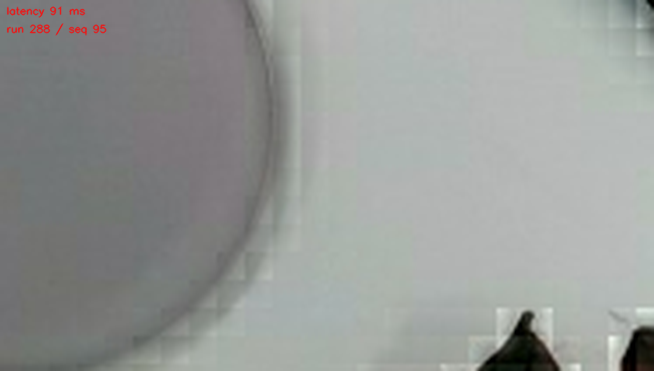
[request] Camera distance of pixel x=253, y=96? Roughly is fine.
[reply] 49 cm
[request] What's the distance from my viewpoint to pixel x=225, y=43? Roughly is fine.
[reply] 49 cm
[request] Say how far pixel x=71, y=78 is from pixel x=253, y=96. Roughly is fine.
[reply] 8 cm
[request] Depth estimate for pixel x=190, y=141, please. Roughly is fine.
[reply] 49 cm
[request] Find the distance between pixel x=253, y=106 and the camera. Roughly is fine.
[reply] 49 cm
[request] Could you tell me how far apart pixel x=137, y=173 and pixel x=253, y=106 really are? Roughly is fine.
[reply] 6 cm
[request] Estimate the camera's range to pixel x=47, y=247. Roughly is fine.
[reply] 49 cm
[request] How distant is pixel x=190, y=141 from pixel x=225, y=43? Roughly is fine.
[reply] 5 cm
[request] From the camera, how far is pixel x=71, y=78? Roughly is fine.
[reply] 49 cm
